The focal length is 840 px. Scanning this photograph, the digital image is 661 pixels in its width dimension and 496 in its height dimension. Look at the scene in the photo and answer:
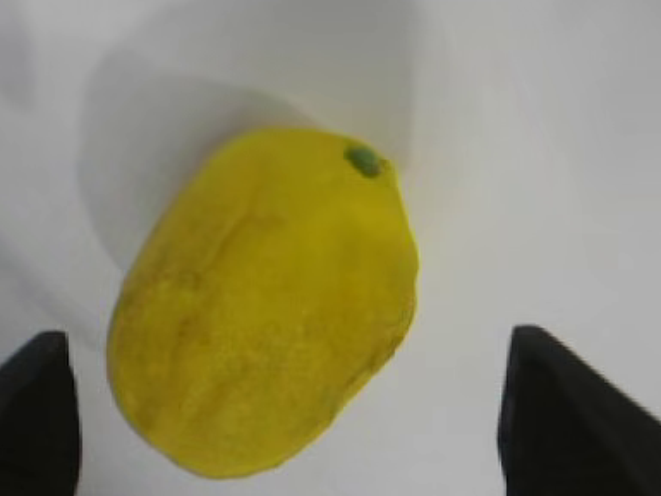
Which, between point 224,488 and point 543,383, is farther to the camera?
point 224,488

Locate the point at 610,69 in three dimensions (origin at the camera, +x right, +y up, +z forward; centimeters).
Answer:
(4.8, 3.0, 14.5)

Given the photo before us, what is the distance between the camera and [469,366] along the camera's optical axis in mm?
176

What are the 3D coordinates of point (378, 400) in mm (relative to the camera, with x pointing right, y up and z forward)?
(10, -33, 184)

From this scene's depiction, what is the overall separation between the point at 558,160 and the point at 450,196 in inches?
0.80

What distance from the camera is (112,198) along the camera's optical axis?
0.172m

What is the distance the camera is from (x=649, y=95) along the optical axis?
0.146 meters

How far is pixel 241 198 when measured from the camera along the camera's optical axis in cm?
12.9

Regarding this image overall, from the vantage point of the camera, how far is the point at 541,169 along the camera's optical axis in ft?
0.508

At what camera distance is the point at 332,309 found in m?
0.128

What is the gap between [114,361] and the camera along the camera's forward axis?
14.3 cm

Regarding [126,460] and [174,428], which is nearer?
[174,428]

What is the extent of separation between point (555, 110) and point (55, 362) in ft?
0.309

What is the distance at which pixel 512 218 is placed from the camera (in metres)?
0.160

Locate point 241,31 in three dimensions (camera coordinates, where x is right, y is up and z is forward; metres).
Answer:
(-0.016, 0.040, 0.153)

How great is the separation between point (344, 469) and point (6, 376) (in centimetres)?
10.7

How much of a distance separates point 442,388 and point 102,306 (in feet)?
0.249

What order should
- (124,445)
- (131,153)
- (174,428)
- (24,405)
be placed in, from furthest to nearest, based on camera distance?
(124,445), (131,153), (174,428), (24,405)

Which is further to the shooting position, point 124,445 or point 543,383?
point 124,445

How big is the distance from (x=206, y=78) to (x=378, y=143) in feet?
0.114

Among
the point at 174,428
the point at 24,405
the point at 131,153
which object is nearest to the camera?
the point at 24,405

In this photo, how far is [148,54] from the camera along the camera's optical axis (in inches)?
6.20

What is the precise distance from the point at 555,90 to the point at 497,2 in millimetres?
19
